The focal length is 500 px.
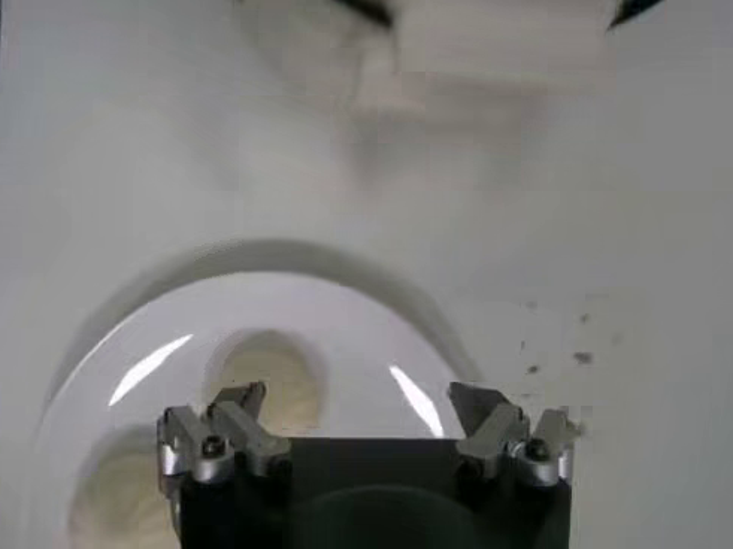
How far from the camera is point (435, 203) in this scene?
37.2cm

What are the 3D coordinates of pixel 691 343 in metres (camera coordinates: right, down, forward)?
(0.261, 0.056, 0.411)

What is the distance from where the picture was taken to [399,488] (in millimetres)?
141

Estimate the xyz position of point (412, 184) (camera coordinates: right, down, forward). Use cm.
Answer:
(3.4, -6.7, 37.0)

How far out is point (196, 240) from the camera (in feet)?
1.130

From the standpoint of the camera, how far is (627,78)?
0.411 m

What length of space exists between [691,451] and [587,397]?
0.103 m

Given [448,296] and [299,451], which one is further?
[448,296]

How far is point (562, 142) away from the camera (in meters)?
0.394

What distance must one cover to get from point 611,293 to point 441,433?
17.3 cm

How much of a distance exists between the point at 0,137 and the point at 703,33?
0.548m

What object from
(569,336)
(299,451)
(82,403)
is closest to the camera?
(299,451)

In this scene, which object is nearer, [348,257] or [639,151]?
[348,257]

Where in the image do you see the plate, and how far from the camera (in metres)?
(345, 322), 0.351 metres

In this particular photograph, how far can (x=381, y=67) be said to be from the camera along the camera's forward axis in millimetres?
238

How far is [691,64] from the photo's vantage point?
0.420 metres

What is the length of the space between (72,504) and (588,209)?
43.2cm

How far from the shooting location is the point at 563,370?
38.3 centimetres
